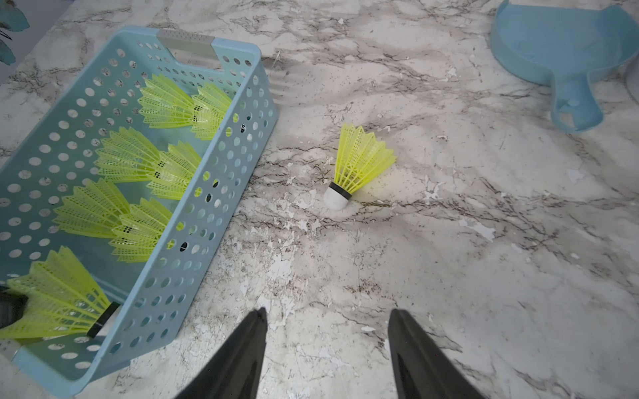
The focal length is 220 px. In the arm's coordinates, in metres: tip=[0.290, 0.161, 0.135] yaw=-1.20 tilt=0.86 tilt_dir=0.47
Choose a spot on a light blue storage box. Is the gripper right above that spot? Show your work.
Light blue storage box: at (65, 144)
Going straight down, the gripper lands at: (338, 310)
Offset right in the picture ≈ -0.283 m
Offset up in the picture ≈ 0.150 m
Picture right, in the arm's axes = (cos(yaw), sin(yaw)) = (cos(-1.20), sin(-1.20)) = (0.362, -0.932)
Picture up, in the arm's axes = (-sin(yaw), cos(yaw)) = (0.932, 0.362)
Move = offset right × picture right + offset up × picture up = -0.283 × (0.362, -0.932) + 0.150 × (0.932, 0.362) = (0.037, 0.318) m
Goal = tip + move = (0.290, 0.161) + (0.037, 0.318) = (0.327, 0.479) m
Distance to move = √(0.037² + 0.318²) = 0.320 m
Lined up (within 0.02 m)? 0.320 ≥ 0.02, so no
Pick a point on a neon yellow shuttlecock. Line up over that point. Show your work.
Neon yellow shuttlecock: at (92, 209)
Going straight down, the gripper lands at: (338, 310)
Offset right in the picture ≈ -0.248 m
Offset up in the picture ≈ 0.087 m
Picture right, in the arm's axes = (cos(yaw), sin(yaw)) = (cos(-1.20), sin(-1.20)) = (0.362, -0.932)
Picture up, in the arm's axes = (-sin(yaw), cos(yaw)) = (0.932, 0.362)
Move = offset right × picture right + offset up × picture up = -0.248 × (0.362, -0.932) + 0.087 × (0.932, 0.362) = (-0.009, 0.263) m
Goal = tip + move = (0.290, 0.161) + (-0.009, 0.263) = (0.281, 0.424) m
Distance to move = √((-0.009)² + 0.263²) = 0.263 m
Lined up already (within 0.02 m)? 0.263 ≥ 0.02, so no
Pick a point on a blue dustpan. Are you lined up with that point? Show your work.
Blue dustpan: at (562, 47)
Going straight down, the gripper lands at: (338, 310)
Offset right in the picture ≈ 0.275 m
Offset up in the picture ≈ 0.269 m
Picture right, in the arm's axes = (cos(yaw), sin(yaw)) = (cos(-1.20), sin(-1.20)) = (0.362, -0.932)
Picture up, in the arm's axes = (-sin(yaw), cos(yaw)) = (0.932, 0.362)
Move = offset right × picture right + offset up × picture up = 0.275 × (0.362, -0.932) + 0.269 × (0.932, 0.362) = (0.350, -0.159) m
Goal = tip + move = (0.290, 0.161) + (0.350, -0.159) = (0.640, 0.002) m
Distance to move = √(0.350² + (-0.159)²) = 0.384 m
Lined up (within 0.02 m)? 0.384 ≥ 0.02, so no
